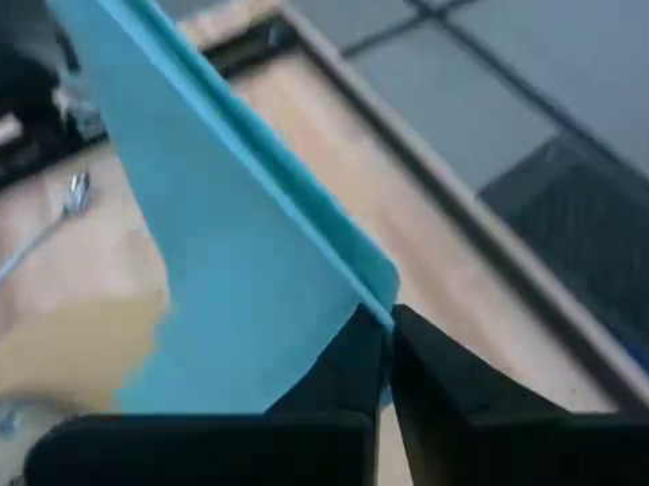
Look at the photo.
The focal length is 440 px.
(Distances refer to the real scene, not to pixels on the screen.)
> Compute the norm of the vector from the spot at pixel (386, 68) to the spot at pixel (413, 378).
191 cm
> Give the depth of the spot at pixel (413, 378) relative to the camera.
8 cm
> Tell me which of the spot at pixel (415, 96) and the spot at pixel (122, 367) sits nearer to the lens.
the spot at pixel (122, 367)
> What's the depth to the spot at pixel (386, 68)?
182 cm
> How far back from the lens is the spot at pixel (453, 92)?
171 cm
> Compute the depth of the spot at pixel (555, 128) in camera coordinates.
157 cm
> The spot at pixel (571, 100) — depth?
163 cm
